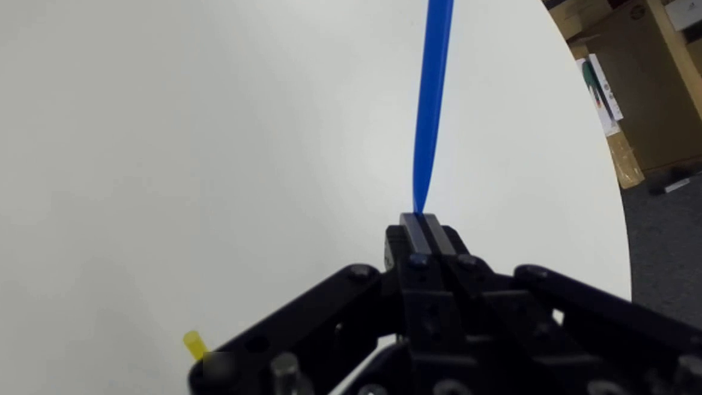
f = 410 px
- How much extra distance from the camera does the spot at (638, 216) have compared with the bench near (140, 143)?
A: 138.3 cm
B: 262.2 cm
- A: 138.3 cm
- What depth would a depth sensor at the camera report for the spot at (77, 194)?
A: 38.5 cm
B: 79.2 cm
C: 55.3 cm
- A: 38.5 cm
- Depth reading at the spot at (316, 128)?
A: 102.3 cm
B: 49.6 cm
- B: 49.6 cm
- depth of the spot at (515, 219)
A: 93.5 cm
B: 58.5 cm
- B: 58.5 cm
- Next, the distance between the bench near (140, 143) and the spot at (638, 216).
A: 93.2 cm
B: 430.5 cm
C: 200.3 cm
- C: 200.3 cm
- Checking: how far is the spot at (170, 115) from my camera right now?
A: 43.3 cm
B: 65.1 cm
- A: 43.3 cm
